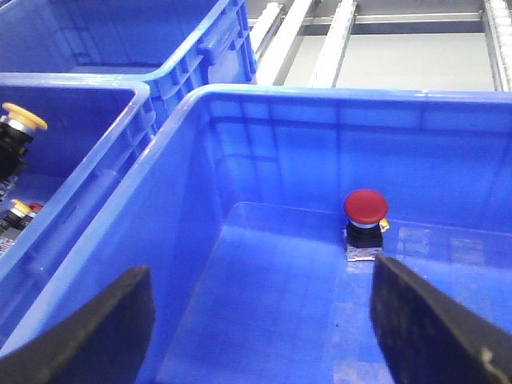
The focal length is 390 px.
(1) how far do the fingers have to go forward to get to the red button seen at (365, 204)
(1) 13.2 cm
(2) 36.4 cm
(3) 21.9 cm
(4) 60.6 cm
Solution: 3
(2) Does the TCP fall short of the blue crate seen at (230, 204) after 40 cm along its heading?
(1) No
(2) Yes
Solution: 1
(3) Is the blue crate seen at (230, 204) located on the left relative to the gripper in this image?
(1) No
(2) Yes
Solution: 2
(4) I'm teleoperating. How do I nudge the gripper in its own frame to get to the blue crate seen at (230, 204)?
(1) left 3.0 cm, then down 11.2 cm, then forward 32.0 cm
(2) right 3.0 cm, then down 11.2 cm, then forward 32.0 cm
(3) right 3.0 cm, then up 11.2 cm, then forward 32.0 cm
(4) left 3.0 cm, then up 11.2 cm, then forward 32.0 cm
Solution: 1
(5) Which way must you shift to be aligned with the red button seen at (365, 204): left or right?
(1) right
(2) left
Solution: 1
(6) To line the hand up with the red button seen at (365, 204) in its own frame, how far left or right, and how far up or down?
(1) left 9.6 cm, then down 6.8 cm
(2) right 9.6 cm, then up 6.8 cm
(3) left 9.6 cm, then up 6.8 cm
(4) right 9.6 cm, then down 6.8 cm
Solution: 4
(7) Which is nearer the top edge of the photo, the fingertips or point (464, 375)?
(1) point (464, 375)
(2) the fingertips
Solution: 2
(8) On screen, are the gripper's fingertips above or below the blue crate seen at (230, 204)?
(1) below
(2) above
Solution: 1
